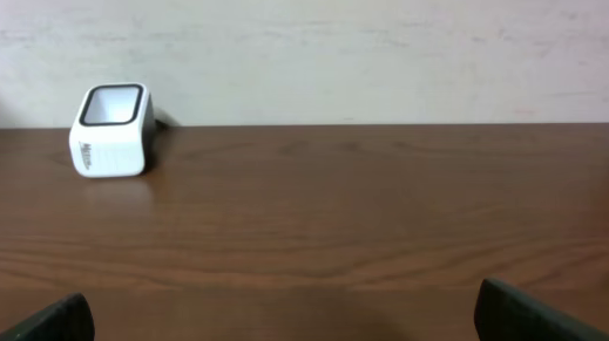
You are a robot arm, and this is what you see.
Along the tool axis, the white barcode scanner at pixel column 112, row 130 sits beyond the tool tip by 14.5 inches.
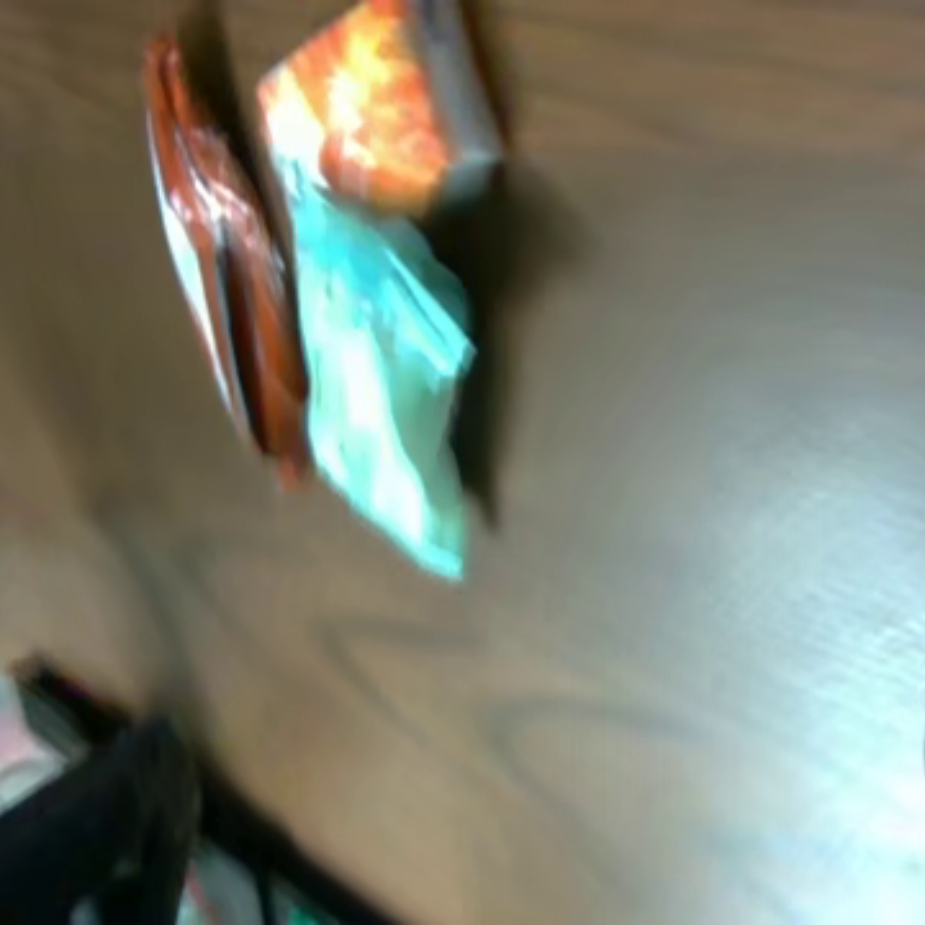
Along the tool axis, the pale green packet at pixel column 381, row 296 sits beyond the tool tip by 5.9 inches.
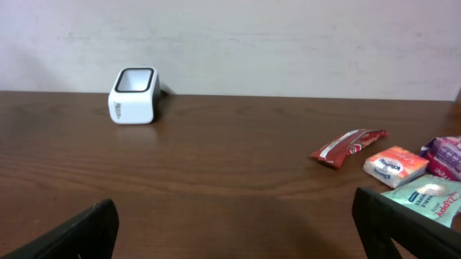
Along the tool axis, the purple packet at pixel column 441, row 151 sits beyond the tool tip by 8.8 inches.
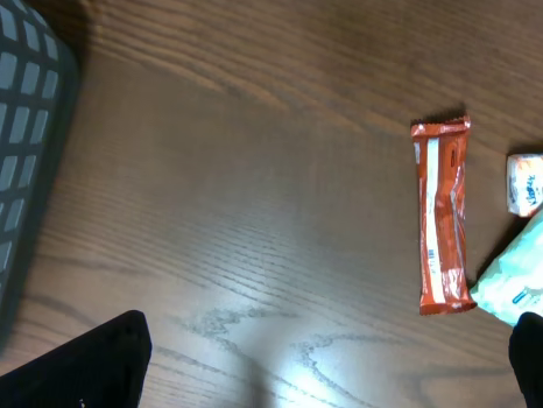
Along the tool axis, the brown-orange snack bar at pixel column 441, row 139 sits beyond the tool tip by 10.0 inches.
